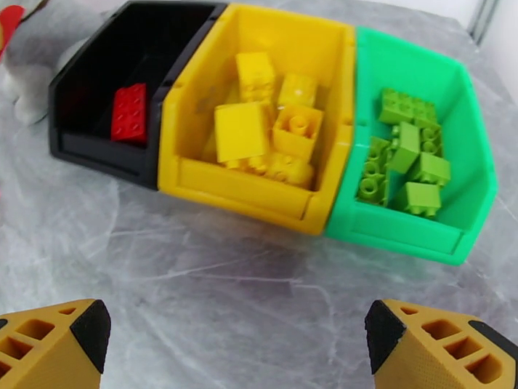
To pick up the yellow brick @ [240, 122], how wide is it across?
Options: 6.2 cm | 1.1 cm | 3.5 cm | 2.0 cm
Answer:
3.5 cm
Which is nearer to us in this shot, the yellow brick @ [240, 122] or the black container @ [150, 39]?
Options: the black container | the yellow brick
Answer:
the yellow brick
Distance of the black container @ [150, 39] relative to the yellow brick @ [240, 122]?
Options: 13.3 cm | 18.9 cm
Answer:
18.9 cm
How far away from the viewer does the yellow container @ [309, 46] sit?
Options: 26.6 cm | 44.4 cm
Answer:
26.6 cm
